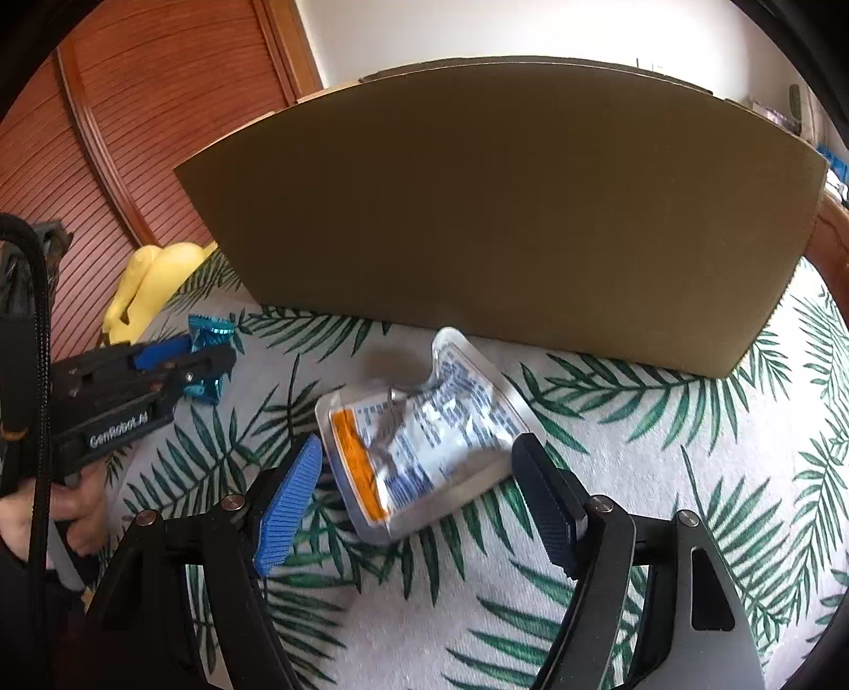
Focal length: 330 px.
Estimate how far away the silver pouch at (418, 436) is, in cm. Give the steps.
Actual size ≈ 7.9 cm
Edges: (336, 484), (510, 384)
Size in pixels = √((510 − 336)² + (484 − 384)²) = 201 px
Distance from the camera = focal length × actual size ÷ size in pixels = 330 × 7.9 ÷ 201 = 13.0 cm
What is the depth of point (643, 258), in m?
0.087
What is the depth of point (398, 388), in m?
0.133
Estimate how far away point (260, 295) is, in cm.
21.0
